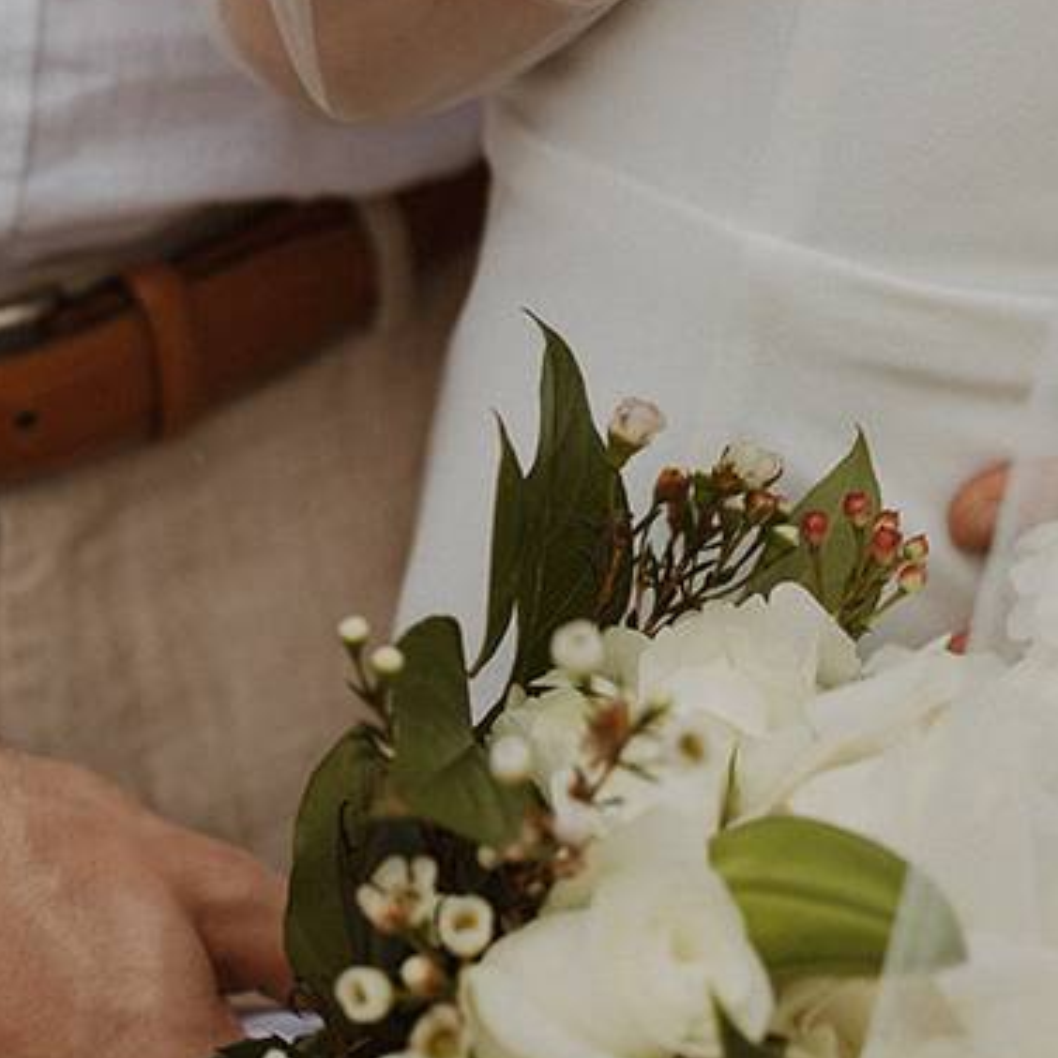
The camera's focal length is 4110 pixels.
Can you tell how far pixel (358, 77) is from the camera? Tell me briefly.

The z-distance from the camera to pixel (358, 77) is 85.9 cm.

the depth at pixel (733, 282)? Answer in a sentence.

As far as I can tell, pixel (733, 282) is 81.7 cm from the camera.

Between pixel (733, 977) and the belt loop at (170, 341), what's closest to the camera? Answer in a sentence.

Of the belt loop at (170, 341) and pixel (733, 977), the one nearer the lens is pixel (733, 977).

